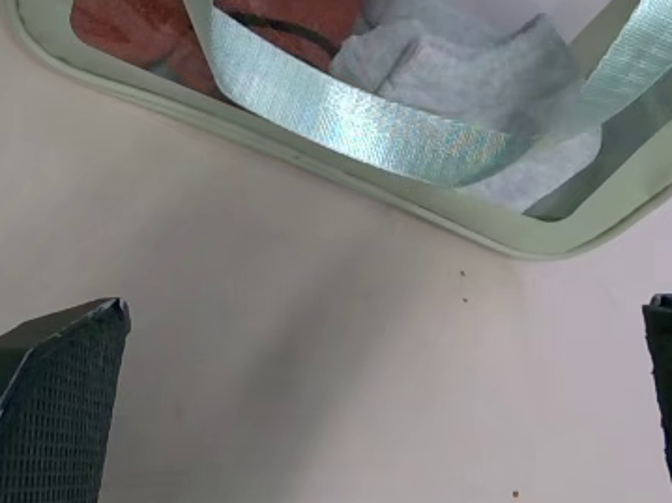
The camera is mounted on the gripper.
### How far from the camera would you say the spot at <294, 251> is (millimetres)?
265 millimetres from the camera.

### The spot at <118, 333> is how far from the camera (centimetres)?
It's about 10.3 centimetres away.

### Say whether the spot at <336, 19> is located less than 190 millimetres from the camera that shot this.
No

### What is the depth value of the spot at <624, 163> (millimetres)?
Looks like 247 millimetres.

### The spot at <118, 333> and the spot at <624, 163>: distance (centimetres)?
I'd say 19.6 centimetres.

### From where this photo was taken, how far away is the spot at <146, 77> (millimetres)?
The camera is 272 millimetres from the spot at <146, 77>.

